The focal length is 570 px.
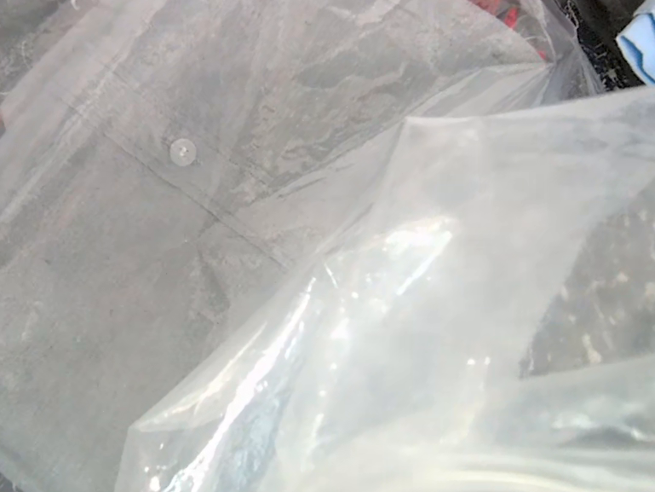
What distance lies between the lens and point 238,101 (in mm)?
277

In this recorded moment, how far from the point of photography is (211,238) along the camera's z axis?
0.834 ft

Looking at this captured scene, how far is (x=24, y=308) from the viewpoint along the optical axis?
225 millimetres

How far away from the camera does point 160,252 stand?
247mm

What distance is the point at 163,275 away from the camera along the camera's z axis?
245 millimetres
